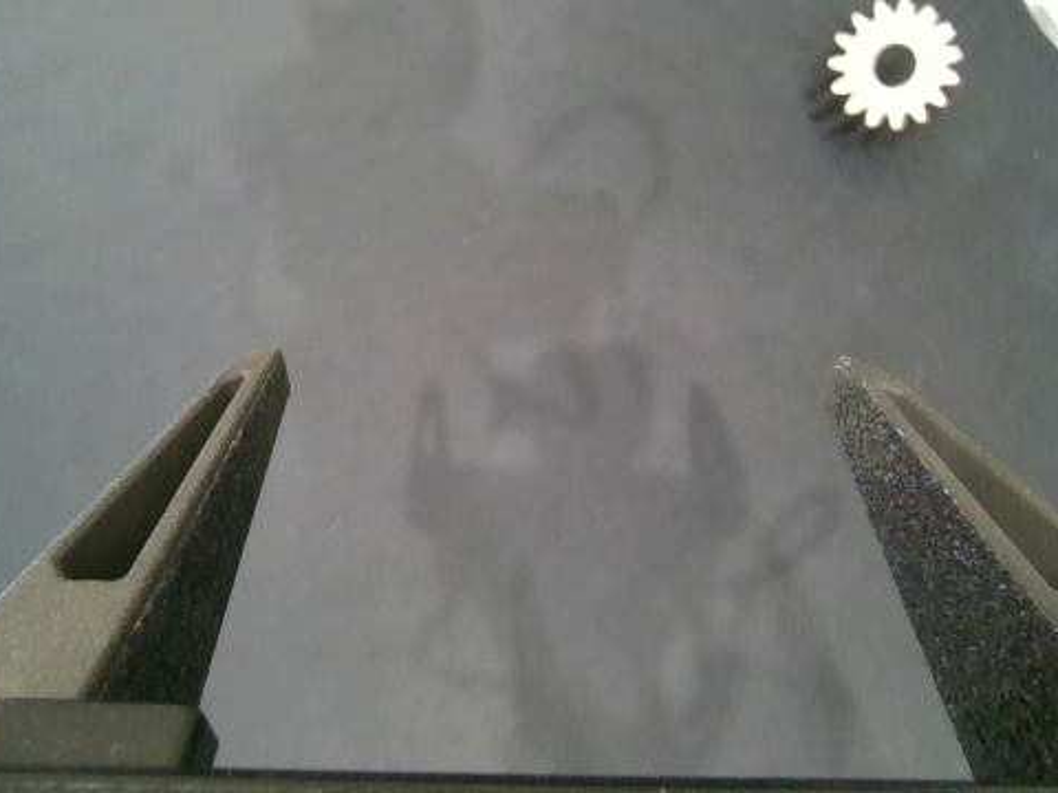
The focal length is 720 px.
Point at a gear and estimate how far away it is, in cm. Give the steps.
Location: (891, 64)
Edges: (829, 66), (953, 66)
Size in the image = 953 − 829 = 124 px
Actual size ≈ 4.1 cm
Depth = focal length × actual size / size in the image = 720 × 4.1 / 124 = 23.8 cm
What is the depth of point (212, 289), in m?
0.29
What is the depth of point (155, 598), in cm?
7.6
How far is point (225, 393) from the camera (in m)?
0.11
